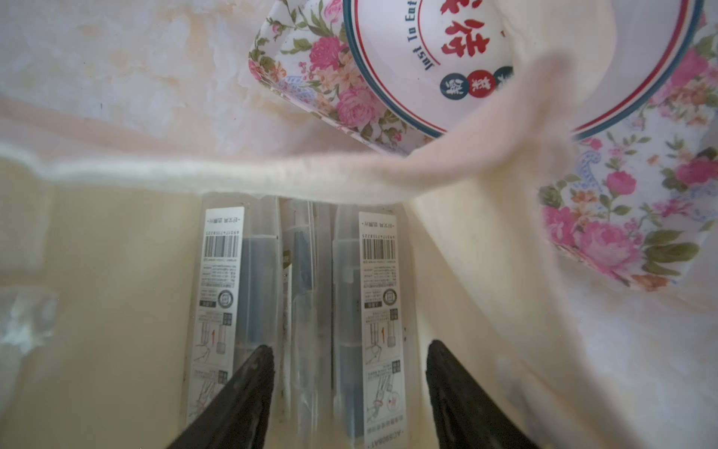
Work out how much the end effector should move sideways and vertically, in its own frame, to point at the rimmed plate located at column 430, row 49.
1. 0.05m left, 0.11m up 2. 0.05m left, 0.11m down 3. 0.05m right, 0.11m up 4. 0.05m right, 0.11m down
3
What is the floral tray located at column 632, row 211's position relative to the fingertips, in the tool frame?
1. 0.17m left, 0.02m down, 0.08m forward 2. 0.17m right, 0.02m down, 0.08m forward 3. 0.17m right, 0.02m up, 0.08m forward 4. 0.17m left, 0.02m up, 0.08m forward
3
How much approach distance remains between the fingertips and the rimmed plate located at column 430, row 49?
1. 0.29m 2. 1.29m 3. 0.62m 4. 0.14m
4
